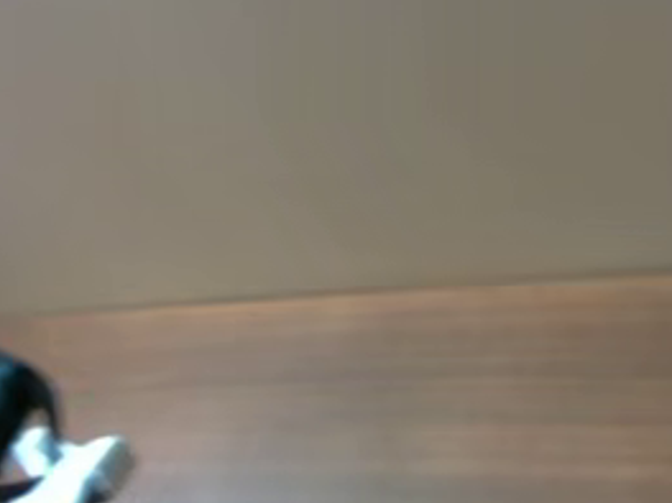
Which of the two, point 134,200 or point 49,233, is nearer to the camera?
point 134,200

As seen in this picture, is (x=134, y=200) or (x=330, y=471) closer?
(x=330, y=471)

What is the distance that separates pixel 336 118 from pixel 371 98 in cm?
3.6

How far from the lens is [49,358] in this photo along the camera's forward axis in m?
0.842

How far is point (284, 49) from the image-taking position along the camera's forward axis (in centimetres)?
57.2

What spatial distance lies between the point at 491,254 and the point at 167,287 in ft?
1.079

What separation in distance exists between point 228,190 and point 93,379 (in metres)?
0.236

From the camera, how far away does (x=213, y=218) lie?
0.725 metres

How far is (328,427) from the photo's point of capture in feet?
2.046

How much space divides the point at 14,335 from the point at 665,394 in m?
0.665

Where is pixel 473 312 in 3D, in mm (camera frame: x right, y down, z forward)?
(110, 48, 647)

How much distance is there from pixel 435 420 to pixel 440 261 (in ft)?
0.482

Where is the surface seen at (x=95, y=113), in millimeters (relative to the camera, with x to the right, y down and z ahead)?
(-187, -109, 672)

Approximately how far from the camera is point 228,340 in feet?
2.455

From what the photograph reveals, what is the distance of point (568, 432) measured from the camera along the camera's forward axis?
1.746 ft

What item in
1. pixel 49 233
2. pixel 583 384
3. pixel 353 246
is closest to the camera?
pixel 583 384

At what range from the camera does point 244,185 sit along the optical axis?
0.684 metres

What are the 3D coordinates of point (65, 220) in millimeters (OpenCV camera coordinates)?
(-246, -28, 788)

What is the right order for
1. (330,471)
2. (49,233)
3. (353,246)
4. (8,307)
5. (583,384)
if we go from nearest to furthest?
(583,384) < (330,471) < (353,246) < (49,233) < (8,307)

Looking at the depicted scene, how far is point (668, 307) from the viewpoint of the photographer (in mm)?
573

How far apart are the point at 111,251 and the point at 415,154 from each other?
340 mm

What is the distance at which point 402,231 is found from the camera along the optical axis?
666mm

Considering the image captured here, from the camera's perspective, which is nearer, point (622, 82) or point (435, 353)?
point (622, 82)
